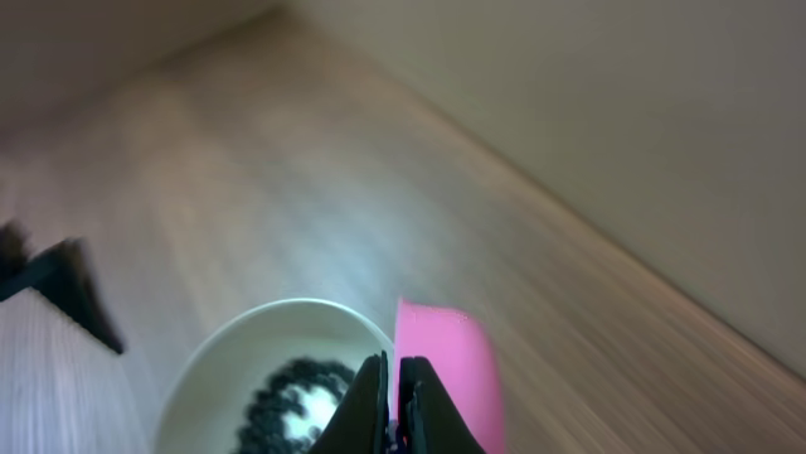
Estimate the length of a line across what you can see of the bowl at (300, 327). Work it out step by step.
True size ≈ 15.0 cm
Edge pixels: (157, 429), (356, 312)
Apparent size = √((356 − 157)² + (429 − 312)²) = 231 px
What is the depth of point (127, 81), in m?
0.740
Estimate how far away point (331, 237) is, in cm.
46.4
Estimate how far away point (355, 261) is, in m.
0.439
